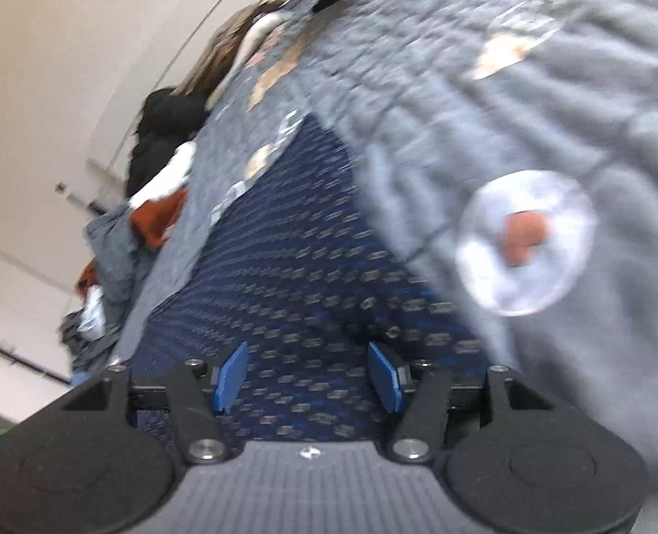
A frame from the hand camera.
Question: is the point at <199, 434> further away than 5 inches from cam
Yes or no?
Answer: no

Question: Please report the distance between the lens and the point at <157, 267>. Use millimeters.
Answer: 649 millimeters

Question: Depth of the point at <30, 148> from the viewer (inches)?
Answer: 55.4 inches

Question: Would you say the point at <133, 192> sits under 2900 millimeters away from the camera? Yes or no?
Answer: yes

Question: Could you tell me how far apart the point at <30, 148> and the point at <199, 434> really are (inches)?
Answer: 91.6 inches

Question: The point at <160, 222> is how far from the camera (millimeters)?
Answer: 692 millimeters

